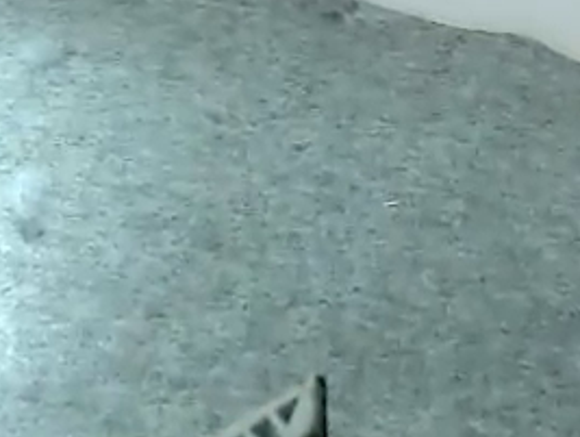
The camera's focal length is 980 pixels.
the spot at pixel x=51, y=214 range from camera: 36.4 cm
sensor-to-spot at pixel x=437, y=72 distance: 45.3 cm
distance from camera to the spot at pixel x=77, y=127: 40.7 cm
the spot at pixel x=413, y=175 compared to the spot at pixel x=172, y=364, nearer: The spot at pixel x=172, y=364
